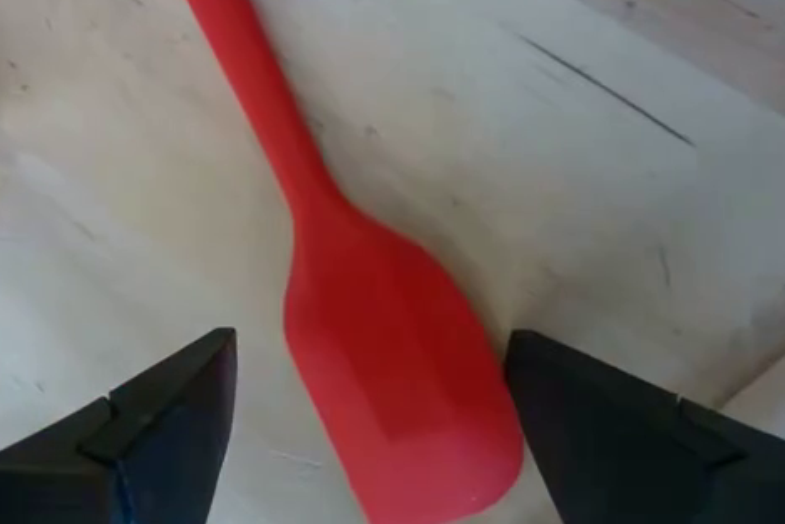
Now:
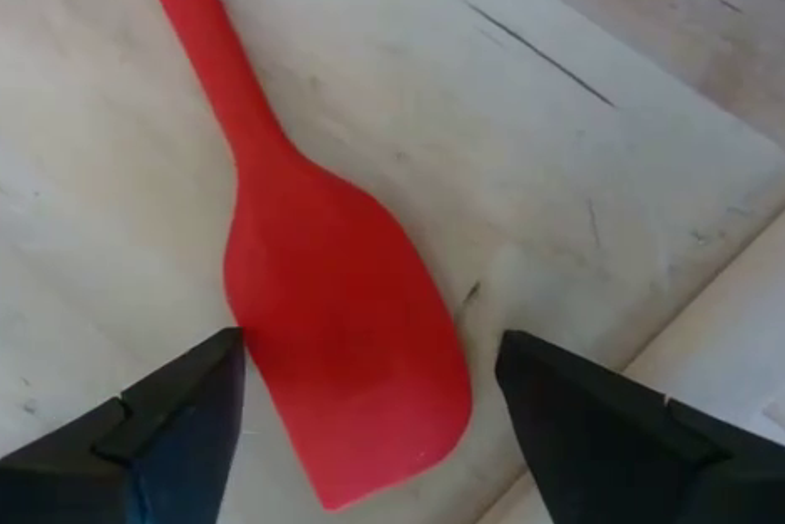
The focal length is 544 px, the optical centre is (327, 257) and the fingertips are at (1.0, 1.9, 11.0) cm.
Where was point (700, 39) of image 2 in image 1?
out of view
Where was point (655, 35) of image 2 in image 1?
[748, 69]
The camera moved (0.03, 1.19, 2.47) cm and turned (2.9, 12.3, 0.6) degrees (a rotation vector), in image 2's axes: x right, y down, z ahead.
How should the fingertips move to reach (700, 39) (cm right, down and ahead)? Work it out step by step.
Same point in image 1: out of view, so can't triangulate
Depth by eye ≈ 9.8 cm
Right of the camera = (x − centre x) × depth ÷ focal length = (700 − 327) × 9.8 ÷ 544 = 6.7 cm
Down from the camera = (y − centre y) × depth ÷ focal length = (39 − 257) × 9.8 ÷ 544 = -3.9 cm
Offset = (right, down, depth) − fingertips = (6.7, -3.9, 9.8) − (1.0, 1.9, 11.0) = (5.7, -5.8, -1.2) cm
Would closing now pinch that exact spot? no
